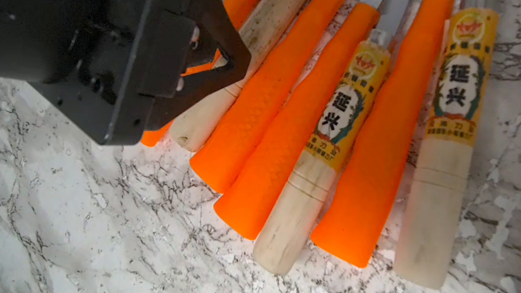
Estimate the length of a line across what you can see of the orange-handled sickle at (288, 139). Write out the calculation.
True size ≈ 14.4 cm
Endpoints: (231, 226), (376, 9)
Apparent size = √((376 - 231)² + (226 - 9)²) = 261 px
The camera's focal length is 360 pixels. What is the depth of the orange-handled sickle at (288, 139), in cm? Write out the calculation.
Distance = focal length × true size / apparent size = 360 × 14.4 / 261 = 19.9 cm
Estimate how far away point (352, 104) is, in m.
0.19
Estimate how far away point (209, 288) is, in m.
0.23
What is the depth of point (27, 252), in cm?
29.5
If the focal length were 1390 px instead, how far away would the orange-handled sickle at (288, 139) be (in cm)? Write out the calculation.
Distance = focal length × true size / apparent size = 1390 × 14.4 / 261 = 76.7 cm
